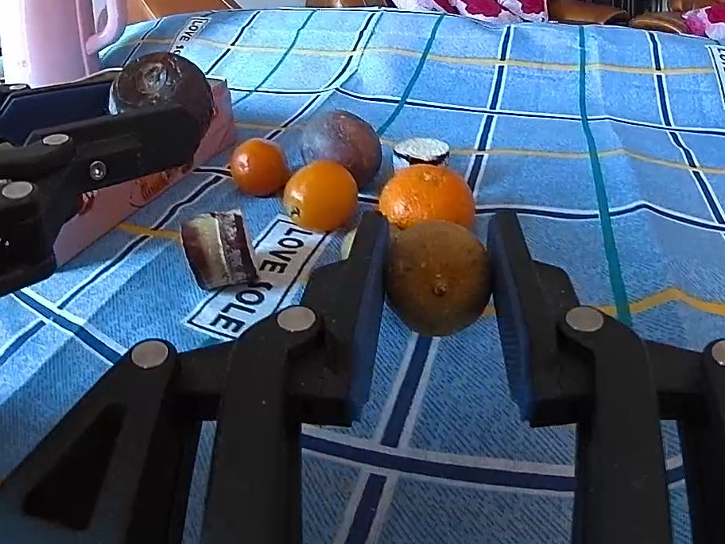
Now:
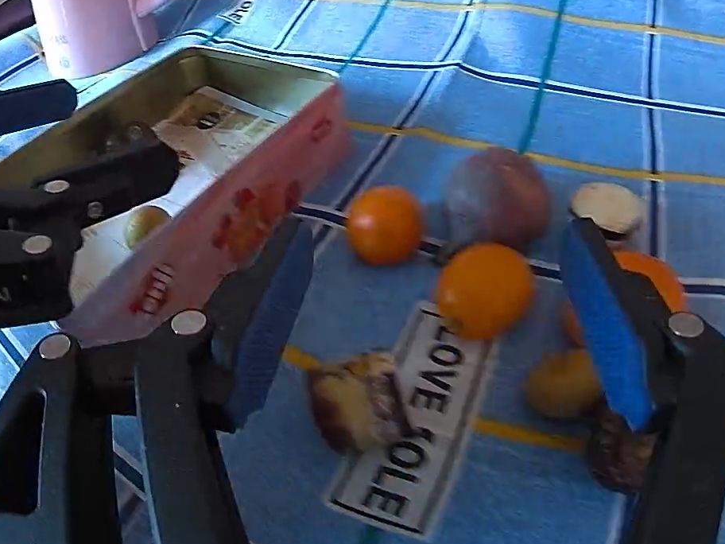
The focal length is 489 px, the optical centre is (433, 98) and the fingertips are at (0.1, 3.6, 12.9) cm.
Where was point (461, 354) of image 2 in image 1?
[302, 242]
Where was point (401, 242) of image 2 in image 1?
[267, 173]
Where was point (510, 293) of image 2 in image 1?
[338, 197]
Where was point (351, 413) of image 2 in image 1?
[205, 236]
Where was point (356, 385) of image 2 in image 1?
[211, 219]
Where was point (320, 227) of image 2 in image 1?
[212, 177]
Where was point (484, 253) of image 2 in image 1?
[319, 166]
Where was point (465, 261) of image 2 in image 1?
[305, 171]
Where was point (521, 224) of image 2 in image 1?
[354, 156]
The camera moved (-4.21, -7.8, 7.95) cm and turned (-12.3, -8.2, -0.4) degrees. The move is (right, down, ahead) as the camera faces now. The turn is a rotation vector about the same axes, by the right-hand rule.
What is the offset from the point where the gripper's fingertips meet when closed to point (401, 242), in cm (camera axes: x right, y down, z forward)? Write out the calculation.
Same point in image 1: (267, 173)
Lens distortion: small
Corrected for the turn = (267, 173) rotated by (12.3, 8.2, 0.4) degrees = (343, 66)
Shift in y = 66 - 242 = -176 px
Pixels from centre = 66 - 98 = -32 px
Depth = (focal length × move down - pixels from centre × move ahead) / shift = (489 × (-7.8) - (-32) × 7.95) / (-176) = (-3814.2 - (-254.4)) / (-176) = -3559.8 / (-176) = 20.2 cm
Right of the camera ≈ -1.3 cm
Down from the camera ≈ 6.2 cm
Offset = (right, down, depth) - fingertips = (-1.3, 6.2, 20.2) - (0.1, 3.6, 12.9) = (-1.4, 2.6, 7.3) cm
Between the fingers? no
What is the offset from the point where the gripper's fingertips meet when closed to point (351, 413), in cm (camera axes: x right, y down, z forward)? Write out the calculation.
Same point in image 1: (205, 236)
Lens distortion: too large to triangulate
Depth ≈ 12.4 cm
Right of the camera ≈ -2.5 cm
Down from the camera ≈ 9.5 cm
Offset = (right, down, depth) - fingertips = (-2.5, 9.5, 12.4) - (0.1, 3.6, 12.9) = (-2.6, 5.9, -0.5) cm
Between the fingers? no
